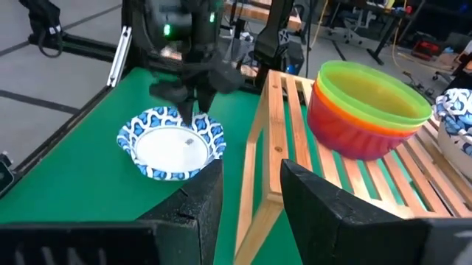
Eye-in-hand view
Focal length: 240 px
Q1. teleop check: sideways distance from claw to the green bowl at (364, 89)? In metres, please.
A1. Right: 0.151 metres.

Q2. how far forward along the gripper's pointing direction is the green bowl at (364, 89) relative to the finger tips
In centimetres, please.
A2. About 20.3 centimetres.

